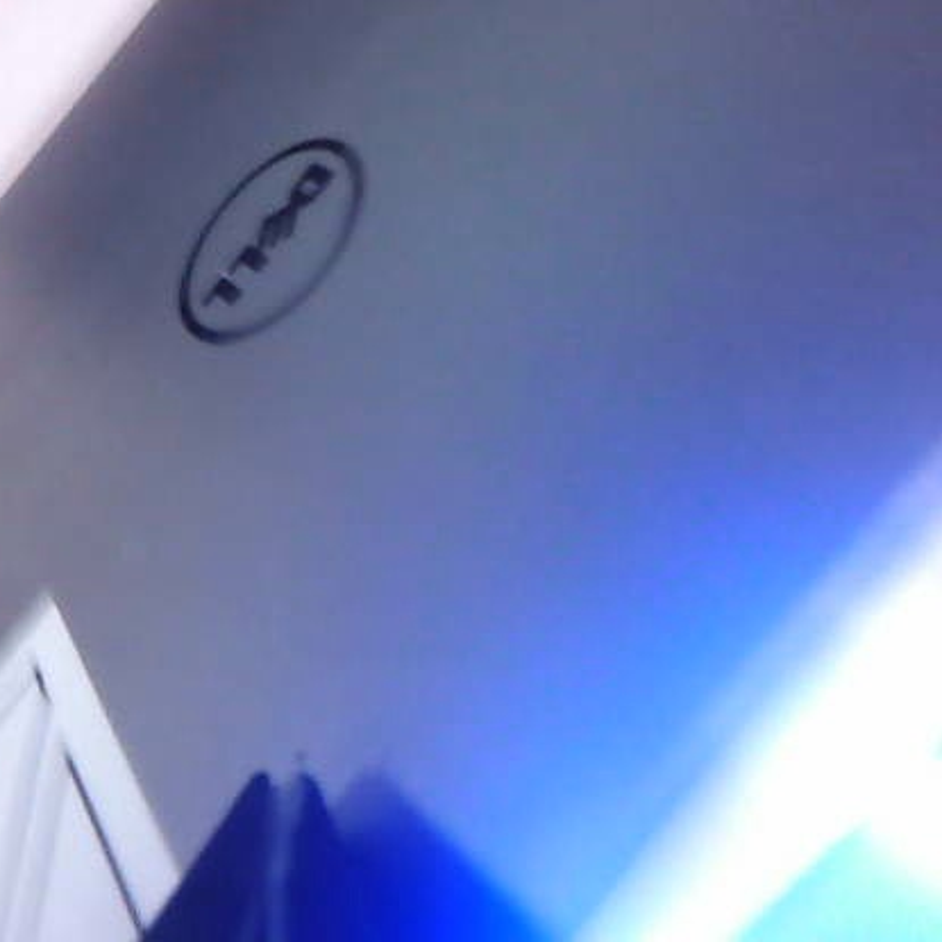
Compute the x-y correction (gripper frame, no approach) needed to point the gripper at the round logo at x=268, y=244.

0.9 centimetres left / 2.2 centimetres up

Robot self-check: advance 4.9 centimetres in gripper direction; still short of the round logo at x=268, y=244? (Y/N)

Y

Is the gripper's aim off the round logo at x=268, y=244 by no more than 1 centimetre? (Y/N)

N

